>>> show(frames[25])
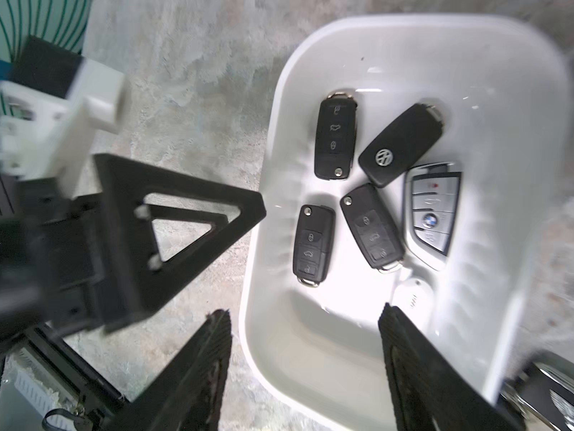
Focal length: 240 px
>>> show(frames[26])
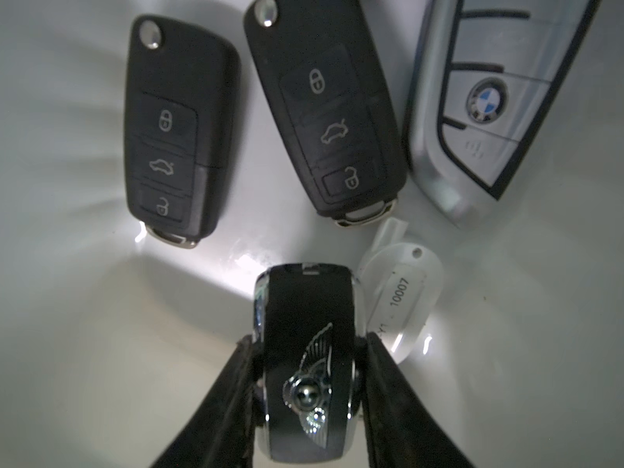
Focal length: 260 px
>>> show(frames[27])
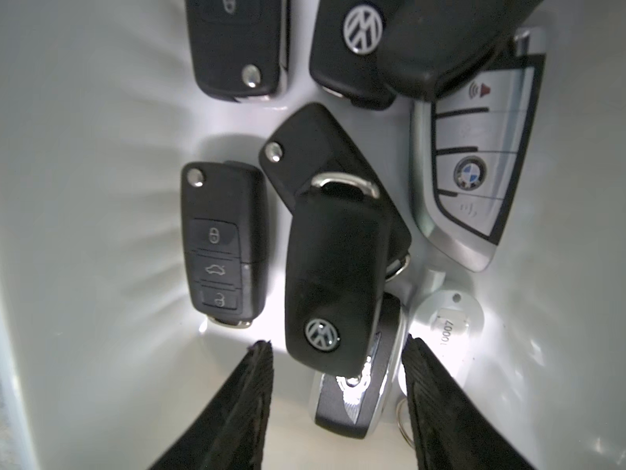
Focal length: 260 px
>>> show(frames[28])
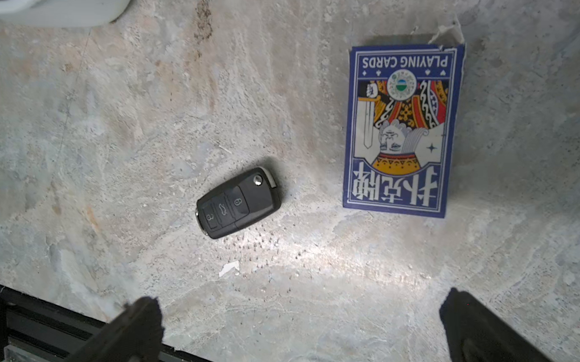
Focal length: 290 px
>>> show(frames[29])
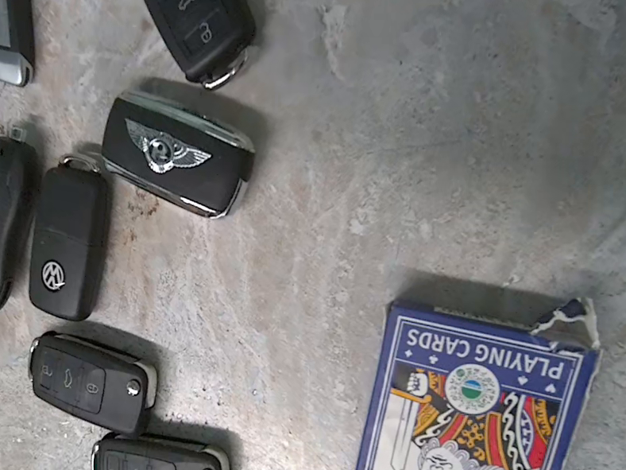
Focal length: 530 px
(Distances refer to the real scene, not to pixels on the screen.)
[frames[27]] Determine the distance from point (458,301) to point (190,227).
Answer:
12 centimetres
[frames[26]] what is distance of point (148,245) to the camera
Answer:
That's 12 centimetres.
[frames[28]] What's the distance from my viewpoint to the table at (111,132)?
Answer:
Roughly 25 centimetres.
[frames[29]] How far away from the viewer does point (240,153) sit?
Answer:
It's roughly 21 centimetres from the lens.
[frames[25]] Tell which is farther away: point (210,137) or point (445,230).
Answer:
Point (210,137) sits farther back.
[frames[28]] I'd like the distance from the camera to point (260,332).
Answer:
About 22 centimetres.
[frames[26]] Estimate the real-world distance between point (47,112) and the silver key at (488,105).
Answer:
Straight line: 16 centimetres.
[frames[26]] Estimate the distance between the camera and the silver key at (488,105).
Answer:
I'd say 9 centimetres.
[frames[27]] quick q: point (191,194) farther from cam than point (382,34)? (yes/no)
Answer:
yes
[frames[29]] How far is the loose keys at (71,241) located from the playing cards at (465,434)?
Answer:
The distance is about 17 centimetres.
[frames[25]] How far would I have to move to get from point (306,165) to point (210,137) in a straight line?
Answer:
Roughly 12 centimetres in a straight line.
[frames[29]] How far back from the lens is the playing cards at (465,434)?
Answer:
Approximately 19 centimetres.
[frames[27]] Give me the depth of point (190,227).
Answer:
About 12 centimetres from the camera.
